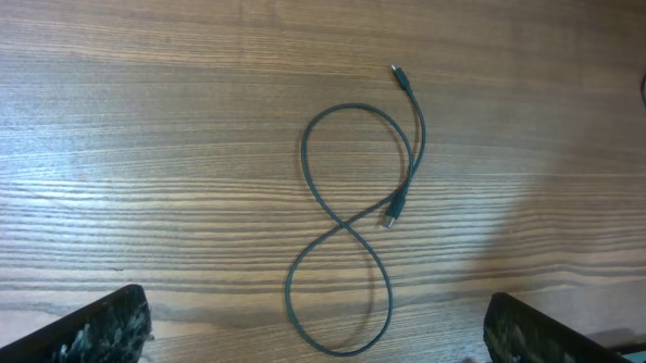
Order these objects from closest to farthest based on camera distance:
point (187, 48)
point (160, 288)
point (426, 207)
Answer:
point (160, 288)
point (187, 48)
point (426, 207)

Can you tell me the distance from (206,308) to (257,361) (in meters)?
0.073

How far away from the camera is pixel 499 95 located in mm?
463

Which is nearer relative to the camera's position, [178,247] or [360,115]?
[178,247]

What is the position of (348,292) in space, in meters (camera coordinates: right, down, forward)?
(0.027, 0.119, 0.376)

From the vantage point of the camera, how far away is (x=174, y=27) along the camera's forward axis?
370 millimetres

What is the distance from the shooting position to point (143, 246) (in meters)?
0.333

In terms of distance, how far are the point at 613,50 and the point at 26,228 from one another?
2.541 feet

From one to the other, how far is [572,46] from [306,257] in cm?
49.0

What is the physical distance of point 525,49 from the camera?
0.485m

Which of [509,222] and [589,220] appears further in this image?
[589,220]

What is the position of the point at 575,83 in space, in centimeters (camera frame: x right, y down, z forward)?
(36.1, -14.1, 50.0)

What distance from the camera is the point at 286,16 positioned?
0.404m

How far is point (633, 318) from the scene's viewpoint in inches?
18.35

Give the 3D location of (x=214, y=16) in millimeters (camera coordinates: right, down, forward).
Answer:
(-118, -180, 382)

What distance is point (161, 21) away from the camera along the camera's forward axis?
36.7 centimetres

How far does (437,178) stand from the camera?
42.2 centimetres

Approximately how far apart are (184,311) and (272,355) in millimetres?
97

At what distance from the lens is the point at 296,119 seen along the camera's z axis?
0.388 m

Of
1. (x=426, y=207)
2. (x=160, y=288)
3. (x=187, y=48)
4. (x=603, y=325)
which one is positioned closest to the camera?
(x=160, y=288)

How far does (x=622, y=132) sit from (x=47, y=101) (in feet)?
2.359

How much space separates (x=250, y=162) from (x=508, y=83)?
356 millimetres

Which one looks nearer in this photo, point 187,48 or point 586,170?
point 187,48
